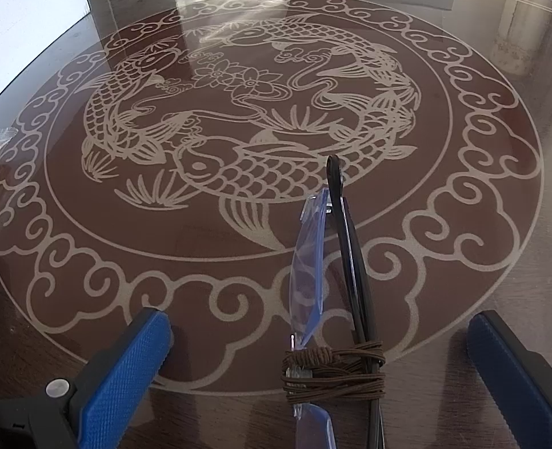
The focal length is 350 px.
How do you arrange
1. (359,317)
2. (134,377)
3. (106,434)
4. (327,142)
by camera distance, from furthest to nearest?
(327,142) > (359,317) > (134,377) > (106,434)

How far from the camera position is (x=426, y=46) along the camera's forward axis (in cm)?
23.6

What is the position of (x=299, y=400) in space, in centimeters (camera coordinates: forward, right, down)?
(10.2, 0.6, 5.6)

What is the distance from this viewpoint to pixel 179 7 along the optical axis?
32.1 cm

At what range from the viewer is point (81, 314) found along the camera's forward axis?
0.138 meters

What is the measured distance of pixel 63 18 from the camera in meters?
0.316

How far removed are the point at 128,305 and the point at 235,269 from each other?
50mm

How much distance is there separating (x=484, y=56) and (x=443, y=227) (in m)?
0.185

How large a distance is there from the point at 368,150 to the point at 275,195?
0.055 meters

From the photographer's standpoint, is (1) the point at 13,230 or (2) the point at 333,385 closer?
(2) the point at 333,385

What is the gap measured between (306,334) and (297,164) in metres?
0.086

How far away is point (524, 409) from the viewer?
0.206ft

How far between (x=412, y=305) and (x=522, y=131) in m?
0.143

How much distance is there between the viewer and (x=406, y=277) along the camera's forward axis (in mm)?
135

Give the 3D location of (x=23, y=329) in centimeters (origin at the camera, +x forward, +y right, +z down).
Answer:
(13.5, -12.6, 5.2)

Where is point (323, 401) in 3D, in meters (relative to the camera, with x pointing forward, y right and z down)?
(0.112, 0.015, 0.062)

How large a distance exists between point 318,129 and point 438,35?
16.8 cm

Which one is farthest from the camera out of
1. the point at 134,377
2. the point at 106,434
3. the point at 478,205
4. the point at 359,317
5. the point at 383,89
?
the point at 383,89

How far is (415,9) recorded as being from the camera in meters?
0.280

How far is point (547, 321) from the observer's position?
11.4 centimetres

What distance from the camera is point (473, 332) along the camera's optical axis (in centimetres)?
10.7

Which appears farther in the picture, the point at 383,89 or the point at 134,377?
the point at 383,89
